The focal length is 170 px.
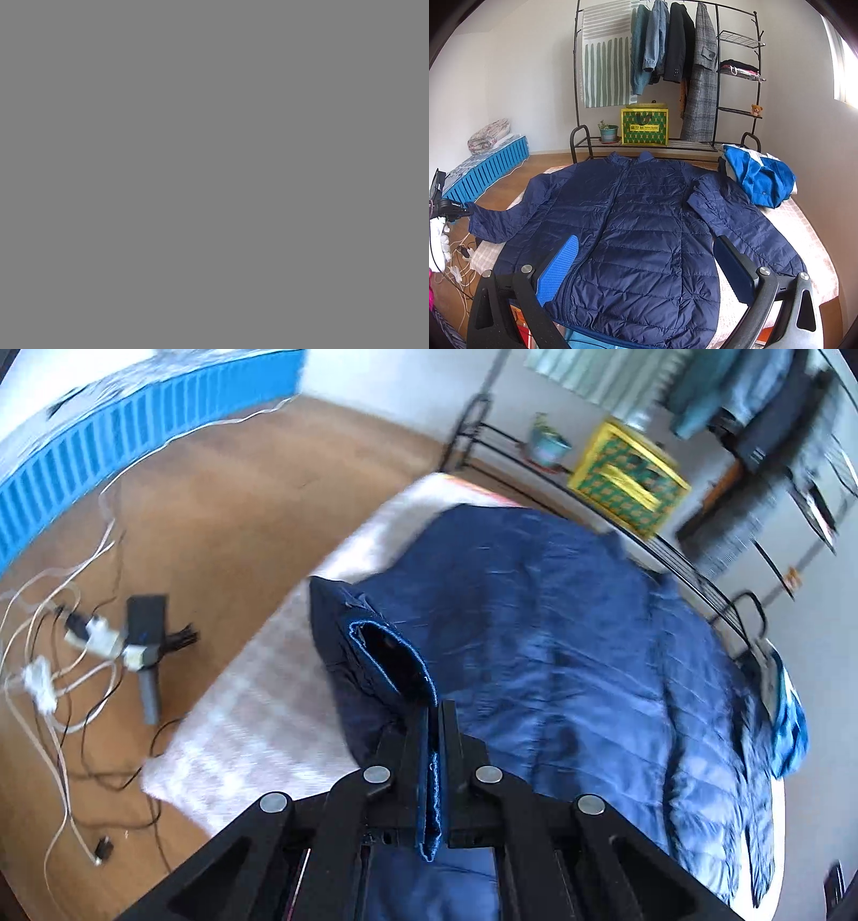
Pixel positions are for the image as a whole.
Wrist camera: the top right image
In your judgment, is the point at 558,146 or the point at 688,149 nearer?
the point at 688,149

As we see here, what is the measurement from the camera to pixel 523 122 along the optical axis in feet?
5.47

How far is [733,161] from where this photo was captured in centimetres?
49.4

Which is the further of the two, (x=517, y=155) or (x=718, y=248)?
(x=517, y=155)

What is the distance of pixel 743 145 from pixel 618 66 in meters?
1.21

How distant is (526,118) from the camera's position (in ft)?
5.37

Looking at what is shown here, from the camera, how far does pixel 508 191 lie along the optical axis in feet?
3.72

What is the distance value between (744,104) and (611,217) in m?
1.56

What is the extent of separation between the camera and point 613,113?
149.0 centimetres

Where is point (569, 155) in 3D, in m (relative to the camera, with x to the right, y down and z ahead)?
(-0.794, -0.321, 1.622)

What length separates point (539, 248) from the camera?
1.067 feet

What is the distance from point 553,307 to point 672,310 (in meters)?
0.21

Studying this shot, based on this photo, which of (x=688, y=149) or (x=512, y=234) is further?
(x=688, y=149)

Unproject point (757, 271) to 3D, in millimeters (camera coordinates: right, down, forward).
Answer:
(60, 45, 63)

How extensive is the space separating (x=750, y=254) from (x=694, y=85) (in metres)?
0.91

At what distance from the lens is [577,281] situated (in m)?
0.24

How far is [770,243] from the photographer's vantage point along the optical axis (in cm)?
31.6
